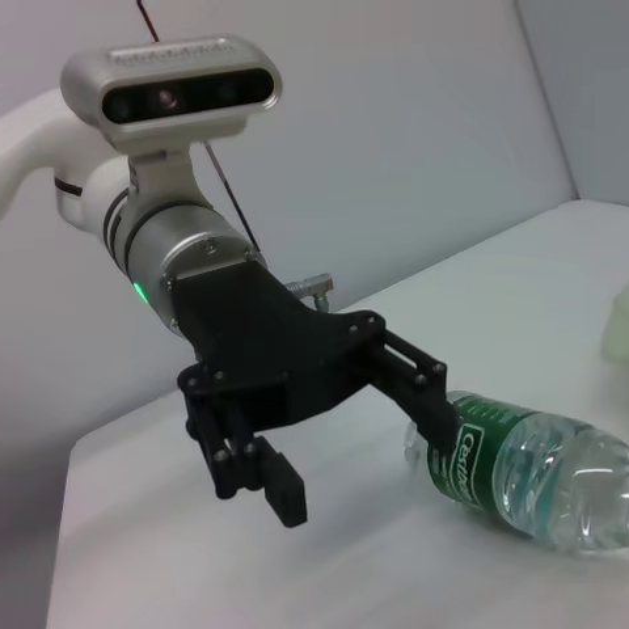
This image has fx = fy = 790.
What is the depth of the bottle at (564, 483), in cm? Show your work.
Real span ≈ 5.8 cm
Edges: (537, 538), (593, 427)
Span in pixels = √((593 - 537)² + (538 - 427)²) = 124 px
Depth = focal length · real span / span in pixels = 790 · 5.8 / 124 = 37.0 cm
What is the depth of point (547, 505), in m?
0.360
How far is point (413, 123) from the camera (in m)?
0.844
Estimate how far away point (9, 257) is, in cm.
75.9
